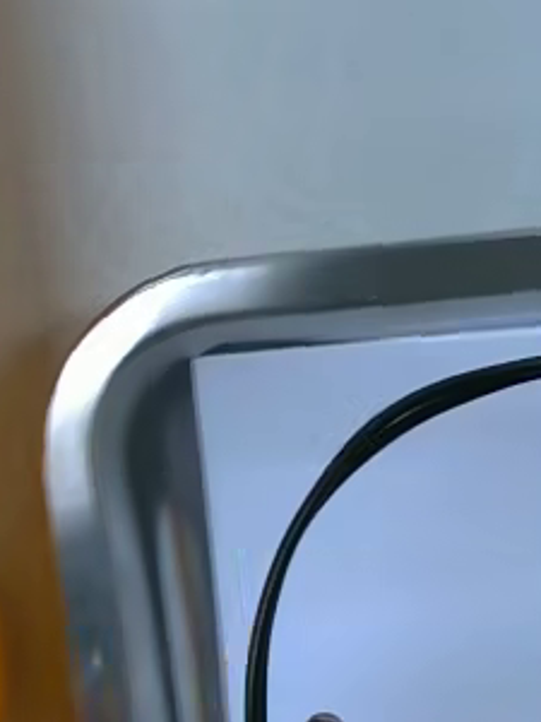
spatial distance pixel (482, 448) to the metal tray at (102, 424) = 8.5 cm
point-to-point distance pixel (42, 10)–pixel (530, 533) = 15.8 cm
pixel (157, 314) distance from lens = 18.4 cm
